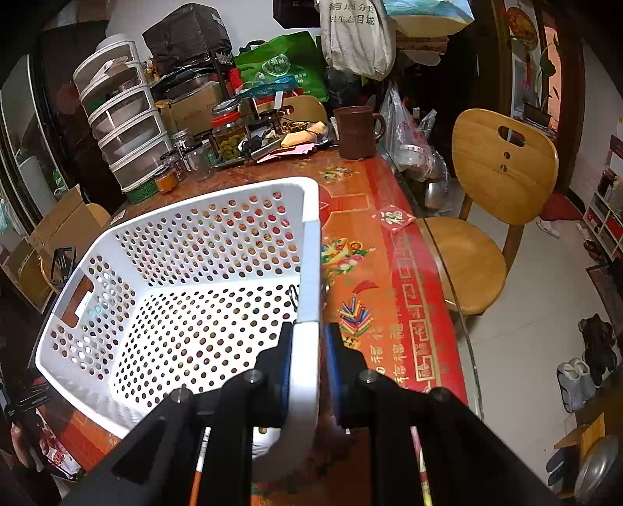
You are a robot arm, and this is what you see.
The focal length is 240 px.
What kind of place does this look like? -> It looks like a cluttered room in a home, with a dining table, wooden chairs and a pale tiled floor.
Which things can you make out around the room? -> There is a white plastic basket, a dark brown mug, glass jars, stacked clear containers, bags, wooden chairs, cardboard boxes and some shoes.
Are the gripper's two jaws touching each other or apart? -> Slightly apart
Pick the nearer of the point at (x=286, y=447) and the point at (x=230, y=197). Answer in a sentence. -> The point at (x=286, y=447) is closer.
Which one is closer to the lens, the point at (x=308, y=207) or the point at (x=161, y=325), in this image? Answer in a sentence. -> The point at (x=308, y=207) is closer.
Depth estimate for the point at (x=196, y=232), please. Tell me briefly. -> About 0.236 metres from the camera.
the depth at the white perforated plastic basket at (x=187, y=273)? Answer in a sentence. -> Its depth is about 0.278 metres.
